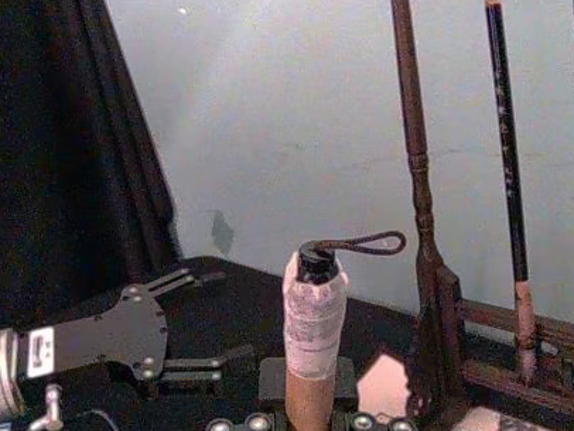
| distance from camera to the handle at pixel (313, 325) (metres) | 0.12 |
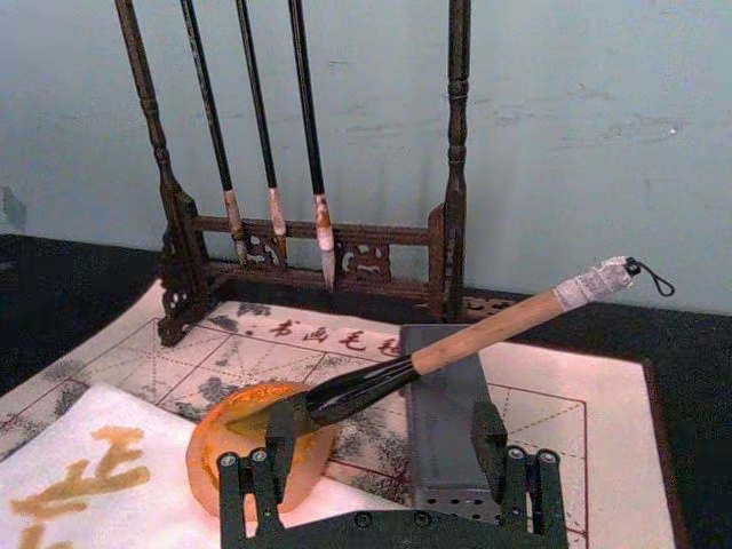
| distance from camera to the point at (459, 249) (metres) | 0.32 |
